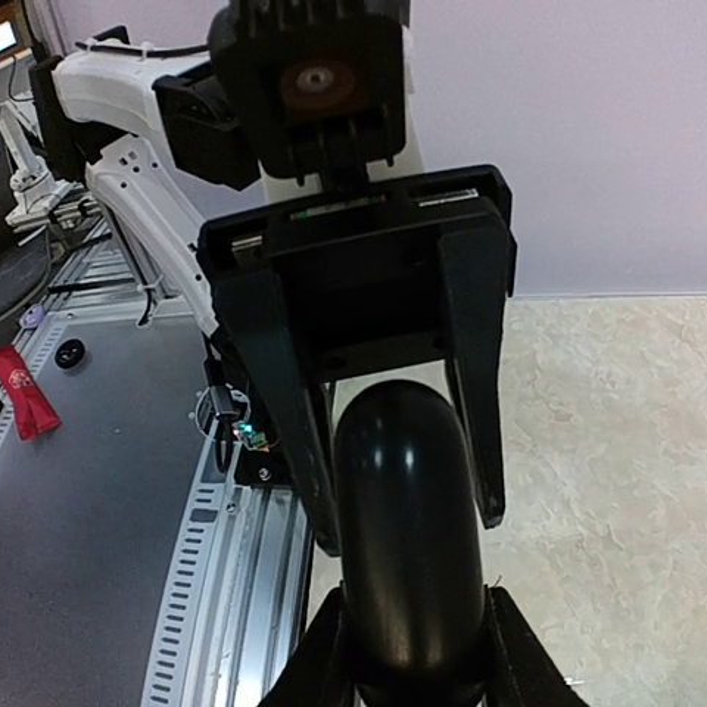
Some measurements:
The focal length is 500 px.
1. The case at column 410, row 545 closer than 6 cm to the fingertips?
yep
